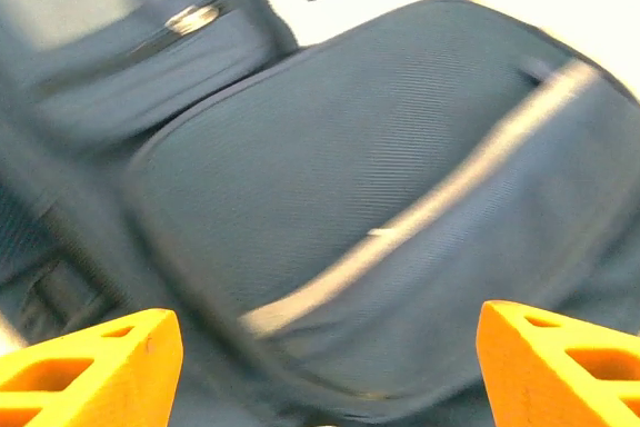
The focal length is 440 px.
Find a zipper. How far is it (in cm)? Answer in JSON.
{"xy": [198, 17], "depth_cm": 23.4}
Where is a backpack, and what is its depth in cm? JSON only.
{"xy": [279, 154], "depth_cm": 20.0}
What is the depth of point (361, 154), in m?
0.21
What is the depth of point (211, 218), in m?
0.18
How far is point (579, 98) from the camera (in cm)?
22.0
